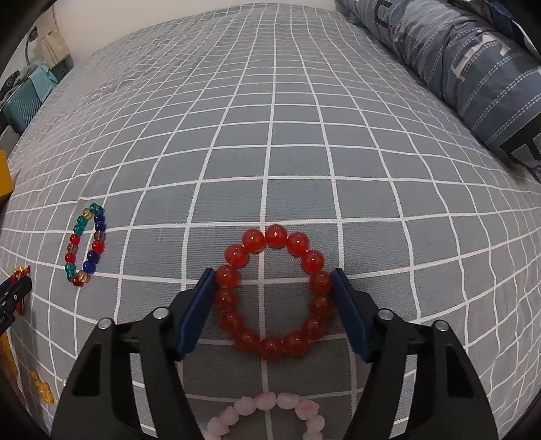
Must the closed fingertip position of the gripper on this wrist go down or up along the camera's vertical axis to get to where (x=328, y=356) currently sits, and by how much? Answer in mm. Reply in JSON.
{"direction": "down", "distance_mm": 38}

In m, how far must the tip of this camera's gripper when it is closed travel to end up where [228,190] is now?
0.07

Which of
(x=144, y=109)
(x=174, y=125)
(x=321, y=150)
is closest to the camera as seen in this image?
(x=321, y=150)

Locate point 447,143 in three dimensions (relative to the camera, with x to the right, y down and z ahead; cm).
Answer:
(21.9, -9.8, 18.4)

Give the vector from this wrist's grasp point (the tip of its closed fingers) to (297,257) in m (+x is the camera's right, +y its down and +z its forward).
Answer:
(0.011, -0.015, -0.009)

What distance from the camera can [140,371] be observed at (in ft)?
0.27

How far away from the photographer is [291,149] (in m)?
0.16

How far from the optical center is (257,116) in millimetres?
191

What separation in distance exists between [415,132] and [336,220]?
0.557ft

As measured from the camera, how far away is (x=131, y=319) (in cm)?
9.7

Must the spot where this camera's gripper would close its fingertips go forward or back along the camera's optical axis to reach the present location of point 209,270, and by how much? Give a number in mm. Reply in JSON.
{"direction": "back", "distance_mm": 27}

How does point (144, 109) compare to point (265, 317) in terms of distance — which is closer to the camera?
point (265, 317)

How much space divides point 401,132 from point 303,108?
0.11 m

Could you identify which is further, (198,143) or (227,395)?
(198,143)

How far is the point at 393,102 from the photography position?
8.91 inches

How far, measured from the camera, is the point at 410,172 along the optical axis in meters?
0.15

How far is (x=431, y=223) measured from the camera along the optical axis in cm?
12.7

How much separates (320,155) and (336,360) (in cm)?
14.7

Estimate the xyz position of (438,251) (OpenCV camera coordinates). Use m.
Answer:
(0.117, 0.023, 0.116)

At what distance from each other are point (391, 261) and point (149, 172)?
0.651 feet

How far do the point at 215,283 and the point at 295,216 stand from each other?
65 mm

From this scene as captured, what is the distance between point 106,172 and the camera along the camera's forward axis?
0.517ft

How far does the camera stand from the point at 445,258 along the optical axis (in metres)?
0.11

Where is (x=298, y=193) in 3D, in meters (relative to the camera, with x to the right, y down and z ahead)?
(0.015, -0.018, 0.141)

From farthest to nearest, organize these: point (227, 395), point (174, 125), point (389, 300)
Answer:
point (174, 125), point (389, 300), point (227, 395)

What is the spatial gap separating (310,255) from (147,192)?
133 millimetres

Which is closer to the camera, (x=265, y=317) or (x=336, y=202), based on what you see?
(x=265, y=317)
